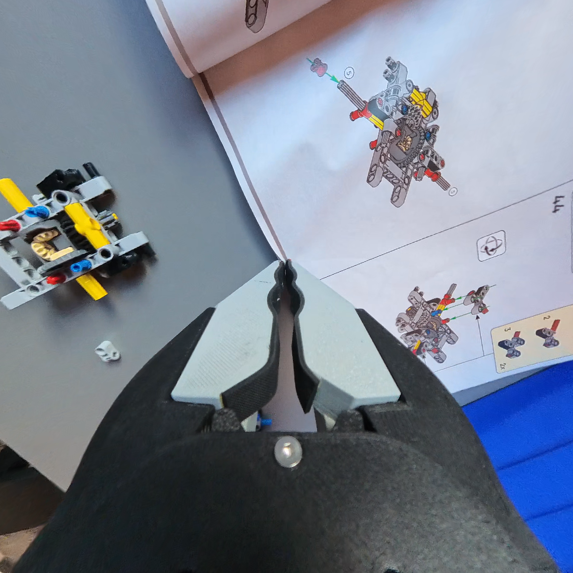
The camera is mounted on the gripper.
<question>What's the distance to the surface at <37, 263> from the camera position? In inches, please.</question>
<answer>Approximately 6.1 inches.</answer>
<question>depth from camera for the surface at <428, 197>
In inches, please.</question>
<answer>5.4 inches.</answer>
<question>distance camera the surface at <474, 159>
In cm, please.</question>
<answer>13.0 centimeters or so.</answer>
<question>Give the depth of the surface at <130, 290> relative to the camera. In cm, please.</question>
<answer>About 16.3 centimeters.</answer>
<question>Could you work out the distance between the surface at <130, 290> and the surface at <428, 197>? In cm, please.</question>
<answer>Estimated: 19.7 centimeters.</answer>
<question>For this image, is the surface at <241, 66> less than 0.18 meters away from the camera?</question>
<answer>yes</answer>
